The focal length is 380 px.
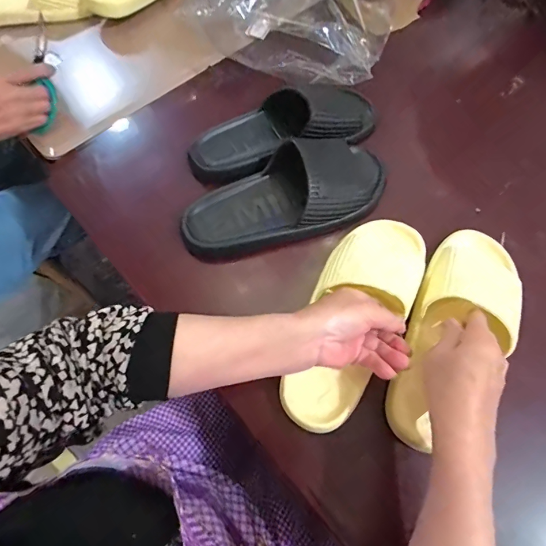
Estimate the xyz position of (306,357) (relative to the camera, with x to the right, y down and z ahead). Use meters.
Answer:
(0.031, 0.078, 0.353)

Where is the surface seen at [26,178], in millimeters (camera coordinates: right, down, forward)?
(-581, -223, 903)

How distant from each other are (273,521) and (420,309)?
14.10 inches

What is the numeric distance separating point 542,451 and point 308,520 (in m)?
0.31

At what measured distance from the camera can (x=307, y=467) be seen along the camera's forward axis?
55.2 centimetres

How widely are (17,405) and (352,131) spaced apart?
0.49m

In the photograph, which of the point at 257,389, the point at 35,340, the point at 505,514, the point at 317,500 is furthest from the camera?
the point at 257,389

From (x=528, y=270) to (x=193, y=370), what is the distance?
45.6cm

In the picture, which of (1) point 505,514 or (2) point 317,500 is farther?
(2) point 317,500

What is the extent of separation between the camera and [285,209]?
0.48m

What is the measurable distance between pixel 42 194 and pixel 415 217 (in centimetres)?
77.0

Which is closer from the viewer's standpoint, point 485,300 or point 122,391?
point 122,391

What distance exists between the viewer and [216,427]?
590 millimetres

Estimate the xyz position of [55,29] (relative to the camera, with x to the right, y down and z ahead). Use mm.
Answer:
(-367, -409, 645)

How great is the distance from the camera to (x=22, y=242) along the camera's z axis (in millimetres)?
830

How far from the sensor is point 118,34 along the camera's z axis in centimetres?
66.0

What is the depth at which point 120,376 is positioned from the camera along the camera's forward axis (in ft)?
1.06

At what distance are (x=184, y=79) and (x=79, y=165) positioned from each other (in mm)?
222

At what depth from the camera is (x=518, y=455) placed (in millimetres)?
473

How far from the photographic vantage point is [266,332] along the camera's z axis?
34.5 centimetres

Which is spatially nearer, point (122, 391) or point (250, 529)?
point (122, 391)

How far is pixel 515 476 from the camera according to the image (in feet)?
1.52

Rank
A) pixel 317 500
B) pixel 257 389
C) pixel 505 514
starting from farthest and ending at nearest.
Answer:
1. pixel 257 389
2. pixel 317 500
3. pixel 505 514
